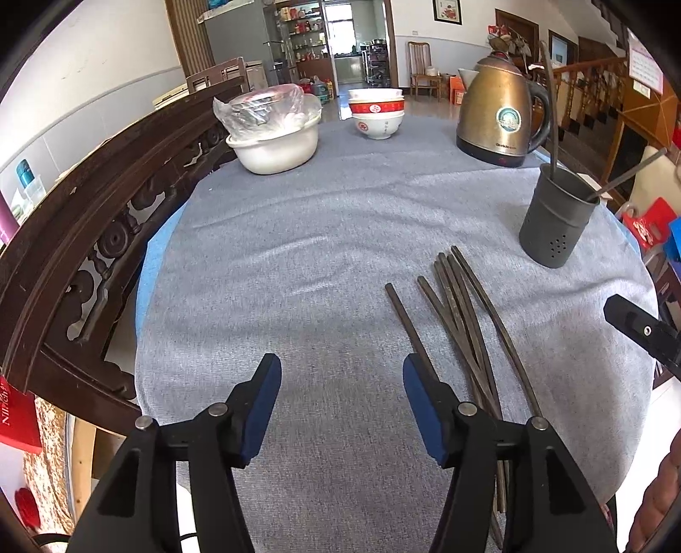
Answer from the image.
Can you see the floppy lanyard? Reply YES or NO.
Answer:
NO.
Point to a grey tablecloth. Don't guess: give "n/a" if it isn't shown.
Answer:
298,255
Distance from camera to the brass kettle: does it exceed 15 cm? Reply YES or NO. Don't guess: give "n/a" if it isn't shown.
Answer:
YES.
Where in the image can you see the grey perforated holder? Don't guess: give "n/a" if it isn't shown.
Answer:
558,221
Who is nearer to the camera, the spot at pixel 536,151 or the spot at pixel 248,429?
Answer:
spot at pixel 248,429
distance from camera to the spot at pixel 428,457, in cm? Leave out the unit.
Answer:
14.9
